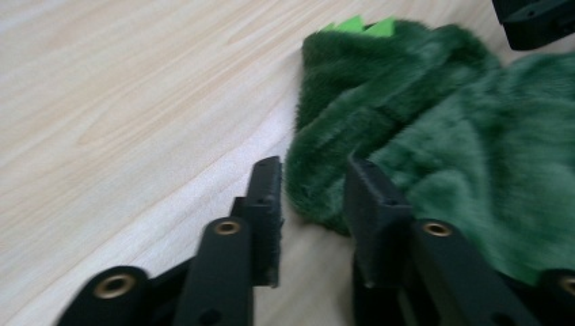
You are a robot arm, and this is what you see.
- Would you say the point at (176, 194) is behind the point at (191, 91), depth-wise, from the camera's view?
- no
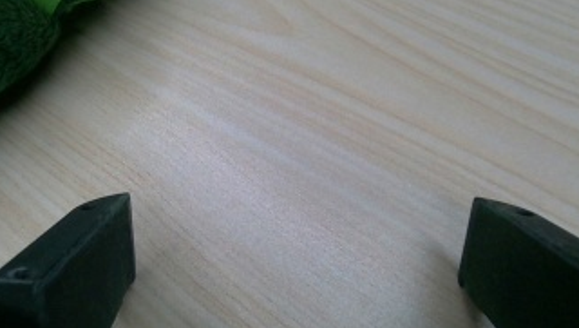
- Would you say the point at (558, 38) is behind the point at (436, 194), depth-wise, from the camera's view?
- yes
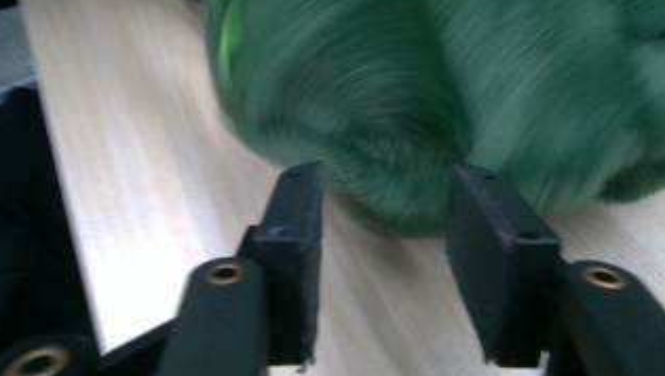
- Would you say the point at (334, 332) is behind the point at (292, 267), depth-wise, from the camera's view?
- yes
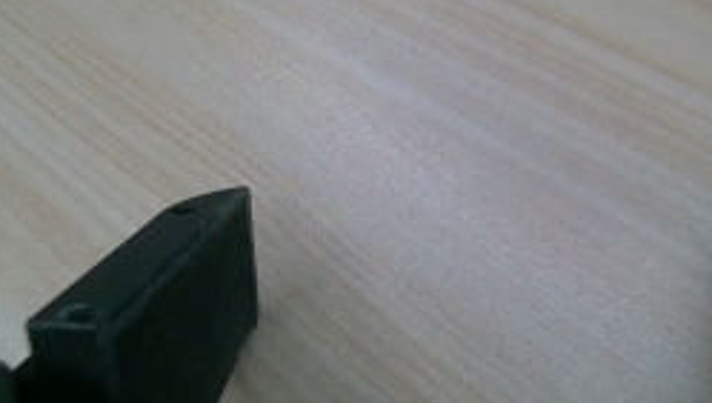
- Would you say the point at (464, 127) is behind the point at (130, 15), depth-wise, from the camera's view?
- no
